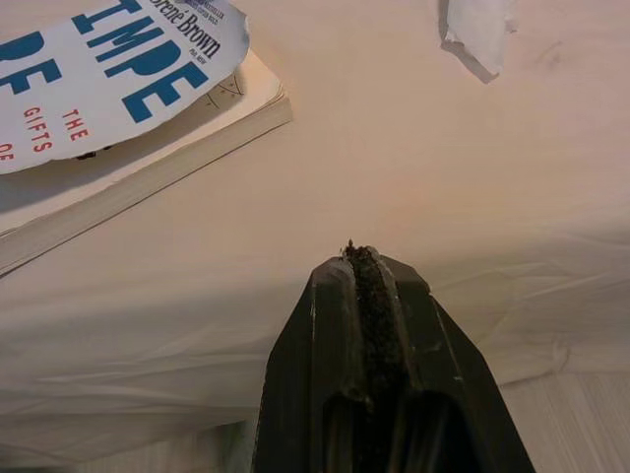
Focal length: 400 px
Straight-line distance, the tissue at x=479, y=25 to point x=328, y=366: 21.0 cm.
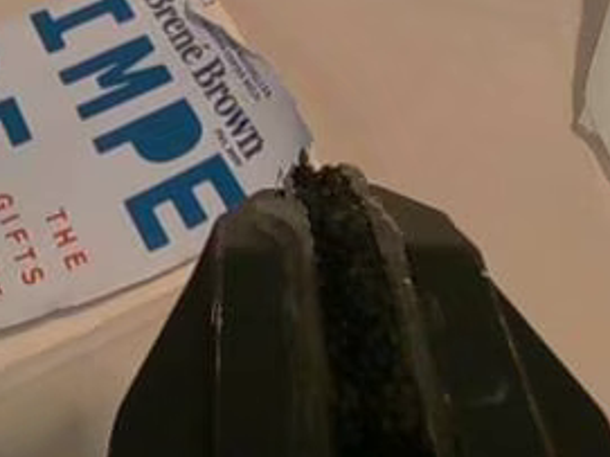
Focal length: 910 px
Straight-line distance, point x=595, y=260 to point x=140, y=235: 16.2 cm.
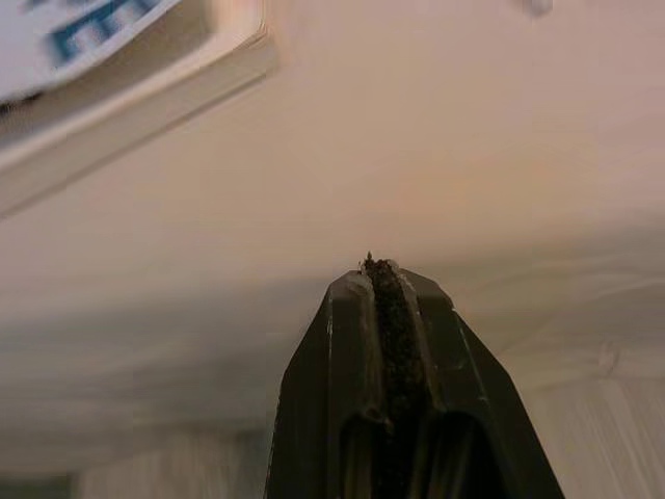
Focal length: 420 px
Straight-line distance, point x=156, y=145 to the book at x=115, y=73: 2.8 cm.
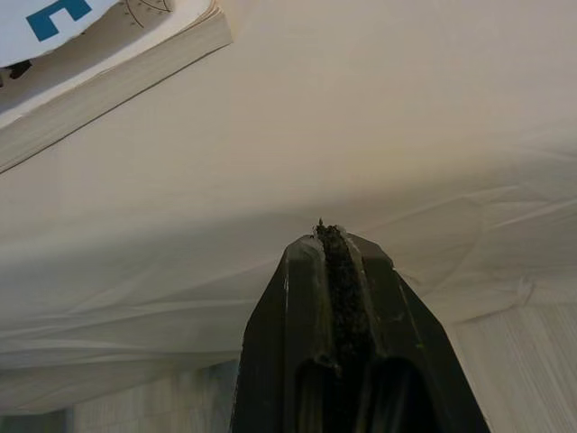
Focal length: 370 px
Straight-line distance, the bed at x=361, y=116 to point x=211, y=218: 6.6 cm.
